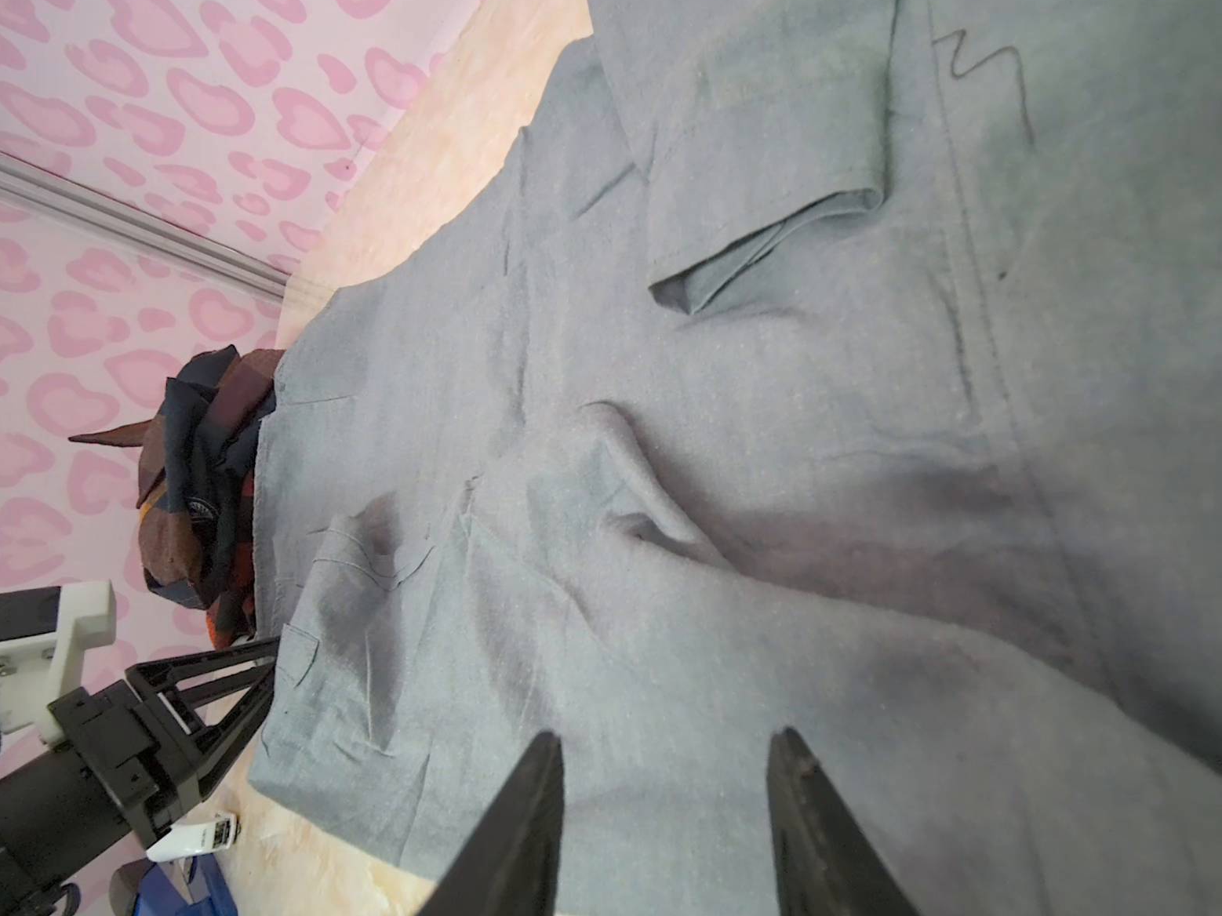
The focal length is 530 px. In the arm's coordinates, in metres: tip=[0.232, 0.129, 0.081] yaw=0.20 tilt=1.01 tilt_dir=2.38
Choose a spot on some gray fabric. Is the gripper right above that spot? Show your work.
Gray fabric: at (985, 506)
Where the gripper would land: (786, 727)
Error right in the picture ≈ 0.049 m
Error up in the picture ≈ 0.045 m
Picture right, in the arm's axes = (cos(yaw), sin(yaw)) = (cos(0.20), sin(0.20)) = (0.980, 0.199)
Picture up, in the arm's axes = (-sin(yaw), cos(yaw)) = (-0.199, 0.980)
Move = error right * picture right + error up * picture up = 0.049 * (0.980, 0.199) + 0.045 * (-0.199, 0.980) = (0.039, 0.054) m
Target = tip + move = (0.232, 0.129) + (0.039, 0.054) = (0.271, 0.183) m
Distance to move = sqrt(0.039^2 + 0.054^2) = 0.067 m
Lined up (within 0.02 m)? 0.067 >= 0.02, so no
